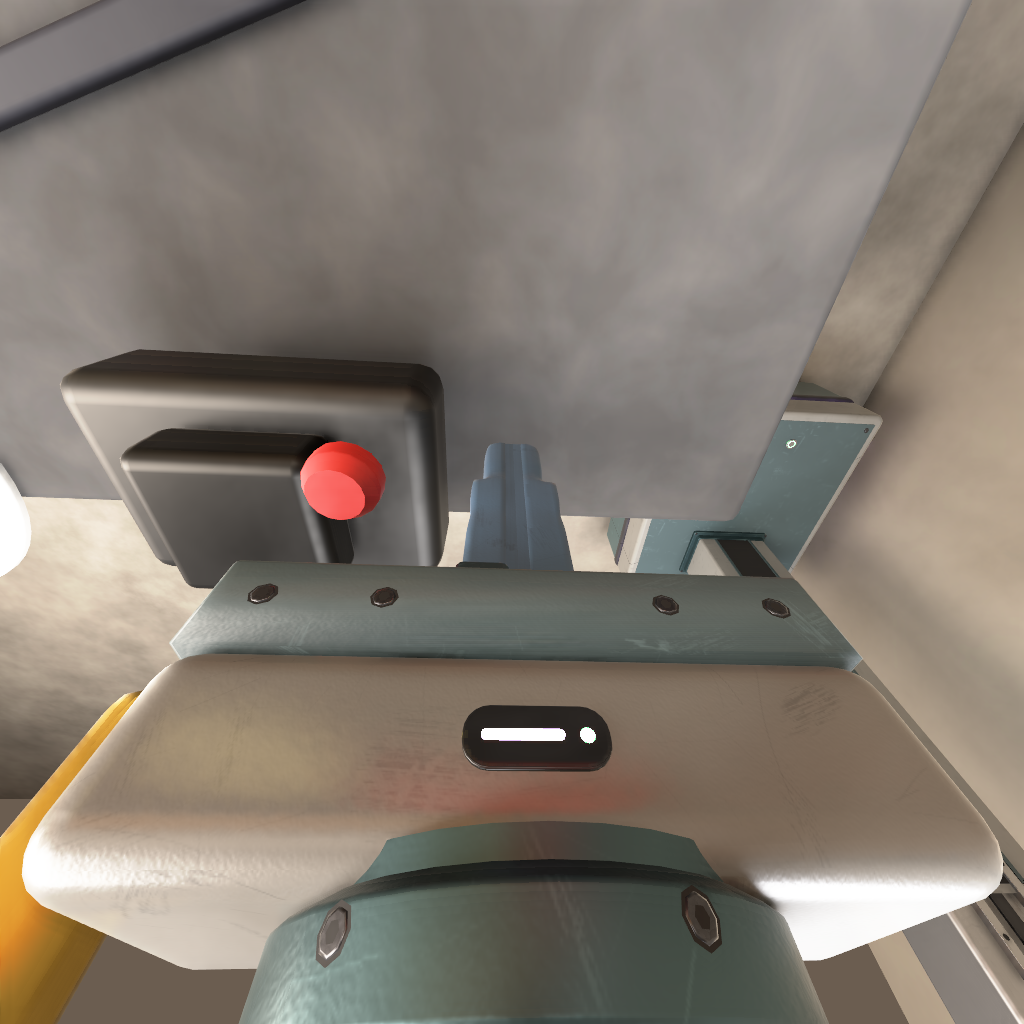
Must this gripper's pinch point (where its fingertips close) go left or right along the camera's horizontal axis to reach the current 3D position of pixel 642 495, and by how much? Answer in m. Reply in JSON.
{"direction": "right", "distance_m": 0.079}

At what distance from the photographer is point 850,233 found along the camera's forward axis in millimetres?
170

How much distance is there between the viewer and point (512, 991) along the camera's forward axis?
0.03 m

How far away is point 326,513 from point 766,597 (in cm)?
10.7

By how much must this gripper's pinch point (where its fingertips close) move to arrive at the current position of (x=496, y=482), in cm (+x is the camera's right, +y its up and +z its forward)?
(-0.5, -0.9, -3.3)

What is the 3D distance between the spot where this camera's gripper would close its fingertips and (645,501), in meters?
0.12

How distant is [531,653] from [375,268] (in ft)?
0.59

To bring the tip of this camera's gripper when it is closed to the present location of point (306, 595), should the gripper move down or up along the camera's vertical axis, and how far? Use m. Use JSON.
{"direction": "down", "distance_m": 0.033}

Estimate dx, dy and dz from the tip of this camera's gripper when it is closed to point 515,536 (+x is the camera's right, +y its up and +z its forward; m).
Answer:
(0.001, -0.025, -0.054)

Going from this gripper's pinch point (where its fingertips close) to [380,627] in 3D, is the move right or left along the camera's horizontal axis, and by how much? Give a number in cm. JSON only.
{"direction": "left", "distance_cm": 2.1}

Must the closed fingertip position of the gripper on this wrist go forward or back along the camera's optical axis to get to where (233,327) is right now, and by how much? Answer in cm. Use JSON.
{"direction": "forward", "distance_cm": 2.3}

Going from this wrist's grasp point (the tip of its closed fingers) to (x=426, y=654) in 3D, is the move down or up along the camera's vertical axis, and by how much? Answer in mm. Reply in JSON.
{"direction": "down", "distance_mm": 41}

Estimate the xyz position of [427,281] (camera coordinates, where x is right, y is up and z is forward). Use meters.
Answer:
(-0.037, 0.101, 0.177)

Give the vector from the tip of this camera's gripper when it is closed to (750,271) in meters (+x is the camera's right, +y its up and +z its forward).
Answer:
(0.105, 0.087, 0.014)

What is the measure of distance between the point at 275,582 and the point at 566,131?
0.604 ft

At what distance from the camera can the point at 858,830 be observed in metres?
0.05

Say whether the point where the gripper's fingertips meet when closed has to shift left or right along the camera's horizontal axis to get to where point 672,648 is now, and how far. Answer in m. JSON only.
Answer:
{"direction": "right", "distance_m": 0.026}

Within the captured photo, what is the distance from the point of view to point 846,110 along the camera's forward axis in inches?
5.84

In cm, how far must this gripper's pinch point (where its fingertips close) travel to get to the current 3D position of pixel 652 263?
10.9

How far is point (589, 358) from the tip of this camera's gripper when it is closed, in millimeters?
76
